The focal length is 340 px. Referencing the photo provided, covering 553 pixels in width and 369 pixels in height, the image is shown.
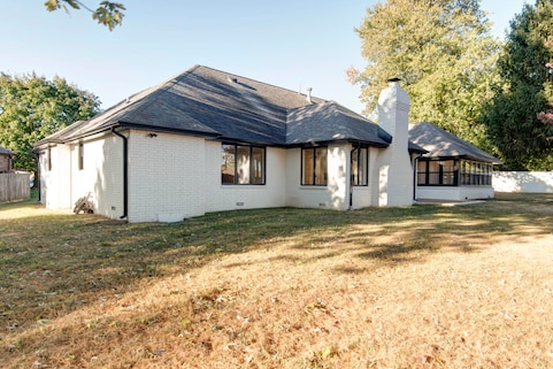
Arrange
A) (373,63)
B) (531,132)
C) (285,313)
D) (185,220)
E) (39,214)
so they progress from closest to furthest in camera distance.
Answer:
(285,313) → (185,220) → (39,214) → (531,132) → (373,63)

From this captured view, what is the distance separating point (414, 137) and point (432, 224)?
15552mm

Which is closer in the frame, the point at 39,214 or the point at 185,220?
the point at 185,220

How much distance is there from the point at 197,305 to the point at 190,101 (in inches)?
472

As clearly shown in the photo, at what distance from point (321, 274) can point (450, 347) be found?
2327 millimetres

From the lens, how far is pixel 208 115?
46.3 ft

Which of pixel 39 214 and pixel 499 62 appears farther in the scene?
pixel 499 62

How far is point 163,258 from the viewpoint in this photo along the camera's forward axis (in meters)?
6.07

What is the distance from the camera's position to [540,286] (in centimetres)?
445

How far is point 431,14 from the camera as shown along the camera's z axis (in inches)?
1286

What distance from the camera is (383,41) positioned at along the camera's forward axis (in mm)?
34126

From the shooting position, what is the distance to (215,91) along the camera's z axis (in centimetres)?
1674

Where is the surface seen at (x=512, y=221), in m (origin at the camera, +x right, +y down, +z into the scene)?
(7.92, 1.24, 11.08)

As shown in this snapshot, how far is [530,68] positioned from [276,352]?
838 inches

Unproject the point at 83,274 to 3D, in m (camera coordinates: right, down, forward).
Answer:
(-2.90, 1.36, 5.13)

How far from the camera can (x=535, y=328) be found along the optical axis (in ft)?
10.6

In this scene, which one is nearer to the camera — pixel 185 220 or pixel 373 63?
pixel 185 220

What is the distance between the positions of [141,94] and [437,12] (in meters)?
30.1

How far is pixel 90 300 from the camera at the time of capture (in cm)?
409

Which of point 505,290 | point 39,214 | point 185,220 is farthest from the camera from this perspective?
point 39,214

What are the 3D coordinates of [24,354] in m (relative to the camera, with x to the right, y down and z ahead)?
(-2.13, 1.45, 2.89)

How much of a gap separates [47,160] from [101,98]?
2318 cm

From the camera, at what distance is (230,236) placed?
812 cm
